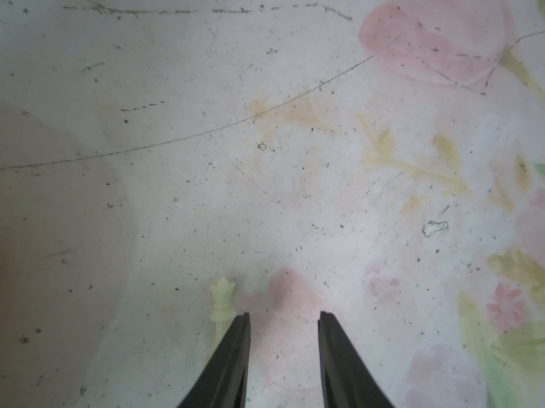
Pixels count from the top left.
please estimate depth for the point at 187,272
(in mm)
123
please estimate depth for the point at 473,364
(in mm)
138
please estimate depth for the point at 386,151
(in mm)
134
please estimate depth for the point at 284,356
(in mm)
127
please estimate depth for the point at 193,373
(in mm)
122
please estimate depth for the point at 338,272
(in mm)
130
